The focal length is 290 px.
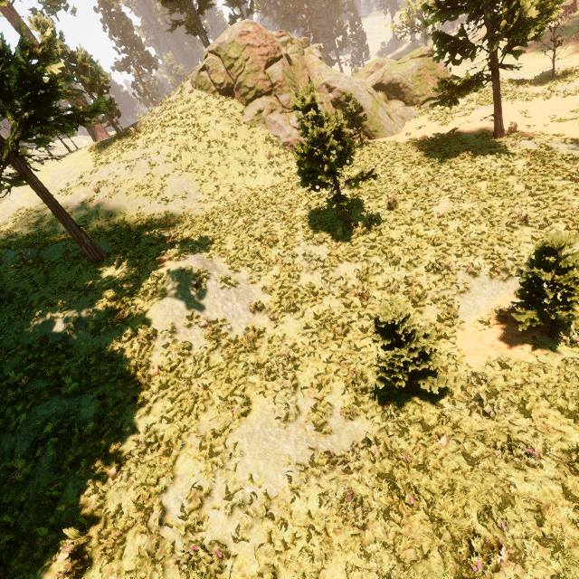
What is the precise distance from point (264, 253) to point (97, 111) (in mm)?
8346

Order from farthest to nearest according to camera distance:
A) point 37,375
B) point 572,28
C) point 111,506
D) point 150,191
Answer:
point 572,28 → point 150,191 → point 37,375 → point 111,506

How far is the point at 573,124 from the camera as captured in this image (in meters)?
18.0

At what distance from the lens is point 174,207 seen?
21000 mm

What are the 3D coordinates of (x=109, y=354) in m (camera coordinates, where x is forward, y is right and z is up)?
(10.52, -6.53, -2.35)

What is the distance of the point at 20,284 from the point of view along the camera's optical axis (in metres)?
14.4

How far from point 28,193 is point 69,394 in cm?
2433

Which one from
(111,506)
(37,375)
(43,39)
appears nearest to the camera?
(111,506)

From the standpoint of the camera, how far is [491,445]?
663cm

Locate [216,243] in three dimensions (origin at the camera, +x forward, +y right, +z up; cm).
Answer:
(1511, -380, 238)

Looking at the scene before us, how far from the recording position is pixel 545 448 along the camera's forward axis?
6.38m

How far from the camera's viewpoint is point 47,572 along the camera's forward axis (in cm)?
623

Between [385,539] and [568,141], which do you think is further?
[568,141]

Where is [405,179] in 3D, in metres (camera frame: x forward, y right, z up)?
(16.23, 6.52, 6.16)

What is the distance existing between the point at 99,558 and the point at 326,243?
12533mm

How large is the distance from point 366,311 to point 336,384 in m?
3.25

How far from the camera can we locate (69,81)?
44.4 ft

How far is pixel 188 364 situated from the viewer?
10148mm

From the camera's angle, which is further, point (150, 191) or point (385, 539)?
point (150, 191)

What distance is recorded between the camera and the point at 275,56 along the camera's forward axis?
22.7 meters

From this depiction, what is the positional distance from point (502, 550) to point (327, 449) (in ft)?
12.3

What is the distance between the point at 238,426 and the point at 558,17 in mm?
63706

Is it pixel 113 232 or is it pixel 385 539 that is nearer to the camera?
pixel 385 539
